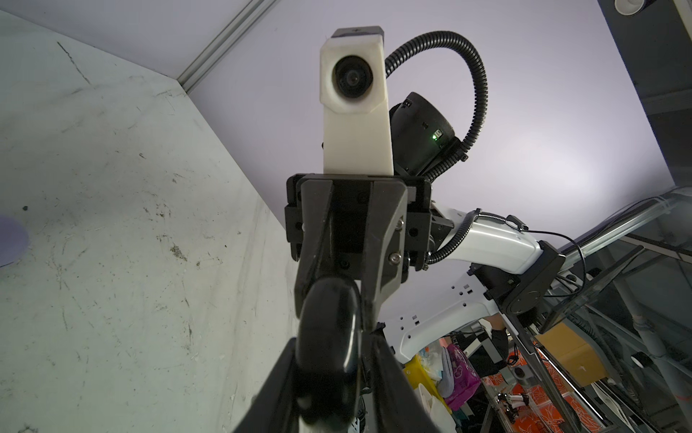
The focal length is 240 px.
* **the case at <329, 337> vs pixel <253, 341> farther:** pixel <253, 341>
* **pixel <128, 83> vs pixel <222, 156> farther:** pixel <222, 156>
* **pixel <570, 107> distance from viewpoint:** 24.8 inches
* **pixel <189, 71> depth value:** 26.5 inches
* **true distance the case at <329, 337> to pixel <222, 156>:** 25.6 inches
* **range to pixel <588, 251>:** 27.0 inches
